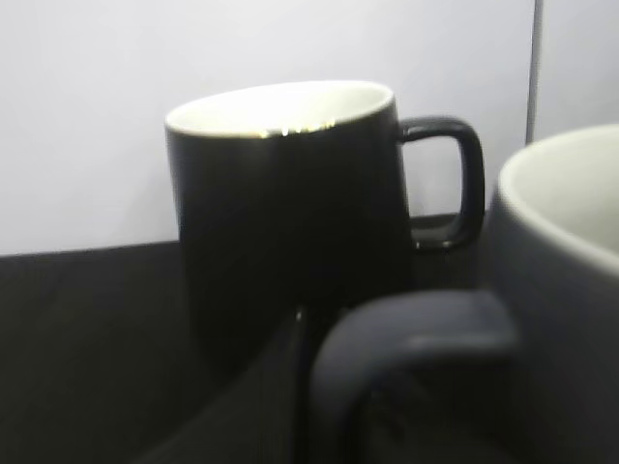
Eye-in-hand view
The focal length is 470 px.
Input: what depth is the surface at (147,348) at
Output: 0.185 m
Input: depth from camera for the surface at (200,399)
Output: 0.157 m
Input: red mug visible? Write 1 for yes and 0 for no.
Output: 0
